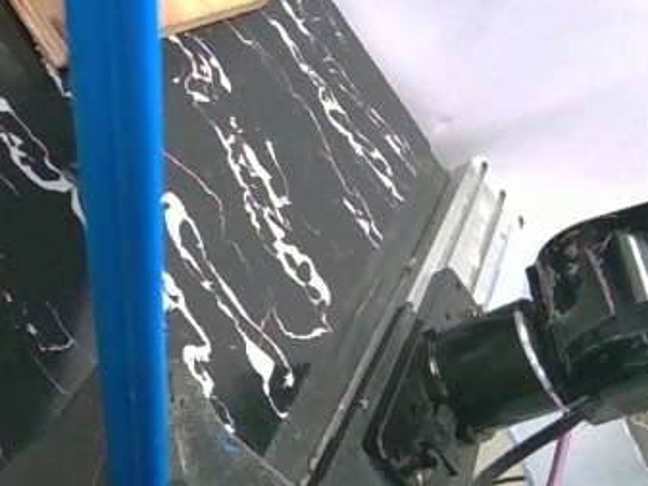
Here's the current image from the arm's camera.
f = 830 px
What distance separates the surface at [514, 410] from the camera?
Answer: Close to 45.7 cm.
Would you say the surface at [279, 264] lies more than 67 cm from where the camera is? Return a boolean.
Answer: false
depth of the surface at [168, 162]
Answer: About 38.0 cm from the camera.
